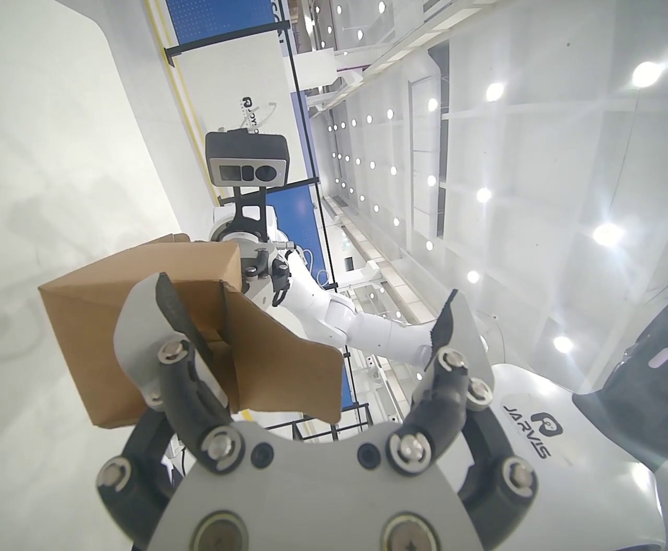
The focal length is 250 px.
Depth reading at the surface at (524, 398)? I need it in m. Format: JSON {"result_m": 0.32}
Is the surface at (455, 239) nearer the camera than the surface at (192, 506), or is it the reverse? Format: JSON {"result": "surface at (192, 506)"}
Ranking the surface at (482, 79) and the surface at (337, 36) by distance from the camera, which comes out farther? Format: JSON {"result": "surface at (337, 36)"}
